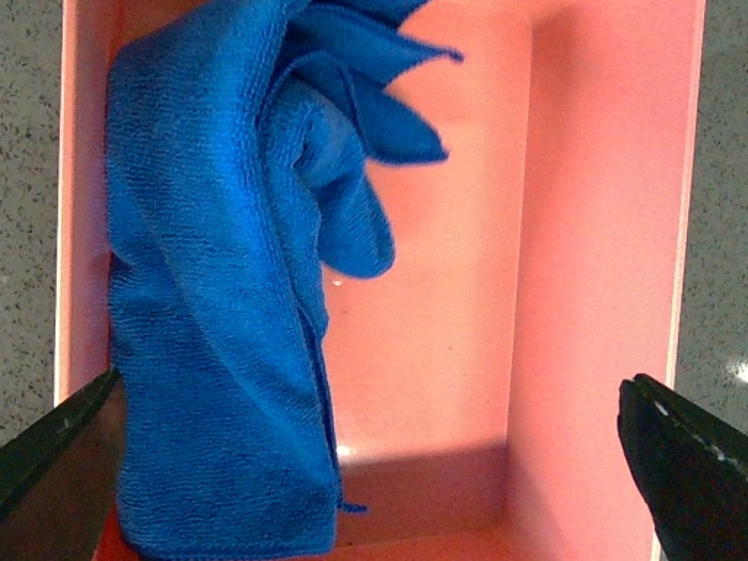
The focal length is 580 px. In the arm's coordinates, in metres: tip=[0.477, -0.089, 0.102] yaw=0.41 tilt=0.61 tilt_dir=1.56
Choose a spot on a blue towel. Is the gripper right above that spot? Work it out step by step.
Blue towel: at (215, 268)
Going straight down, the gripper lands at: (240, 324)
Error right in the image ≈ -0.011 m
Error up in the image ≈ 0.021 m
Image right, in the arm's axes = (cos(yaw), sin(yaw)) = (cos(0.41), sin(0.41)) = (0.917, 0.399)
Image up, in the arm's axes = (-sin(yaw), cos(yaw)) = (-0.399, 0.917)
Move = error right × image right + error up × image up = -0.011 × (0.917, 0.399) + 0.021 × (-0.399, 0.917) = (-0.018, 0.015) m
New position = tip + move = (0.477, -0.089) + (-0.018, 0.015) = (0.459, -0.074) m
Distance to move = √((-0.018)² + 0.015²) = 0.023 m
Lined up (within 0.02 m)? 0.023 ≥ 0.02, so no
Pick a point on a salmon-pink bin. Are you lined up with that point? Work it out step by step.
Salmon-pink bin: at (592, 194)
Going straight down, the gripper lands at: (240, 324)
Error right in the image ≈ 0.177 m
Error up in the image ≈ 0.063 m
Image right, in the arm's axes = (cos(yaw), sin(yaw)) = (cos(0.41), sin(0.41)) = (0.917, 0.399)
Image up, in the arm's axes = (-sin(yaw), cos(yaw)) = (-0.399, 0.917)
Move = error right × image right + error up × image up = 0.177 × (0.917, 0.399) + 0.063 × (-0.399, 0.917) = (0.137, 0.128) m
New position = tip + move = (0.477, -0.089) + (0.137, 0.128) = (0.614, 0.039) m
Distance to move = √(0.137² + 0.128²) = 0.187 m
Lined up (within 0.02 m)? 0.187 ≥ 0.02, so no
